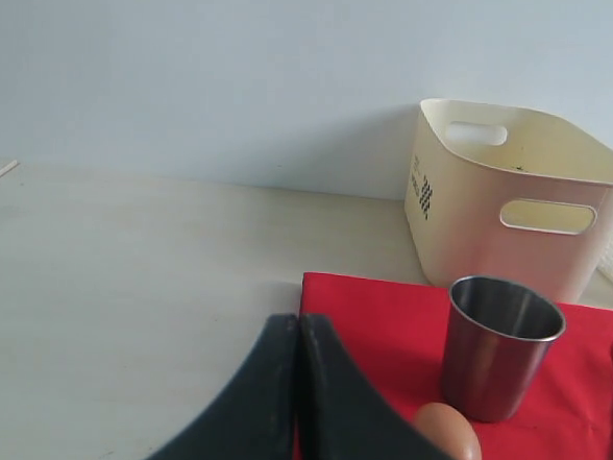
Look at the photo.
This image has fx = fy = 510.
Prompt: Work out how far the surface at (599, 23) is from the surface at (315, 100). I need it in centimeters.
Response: approximately 33.9 cm

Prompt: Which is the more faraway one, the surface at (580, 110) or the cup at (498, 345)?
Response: the surface at (580, 110)

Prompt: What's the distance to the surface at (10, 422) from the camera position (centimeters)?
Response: approximately 33.9 cm

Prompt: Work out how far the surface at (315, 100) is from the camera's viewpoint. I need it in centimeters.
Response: approximately 64.4 cm

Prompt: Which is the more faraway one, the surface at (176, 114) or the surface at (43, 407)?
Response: the surface at (176, 114)

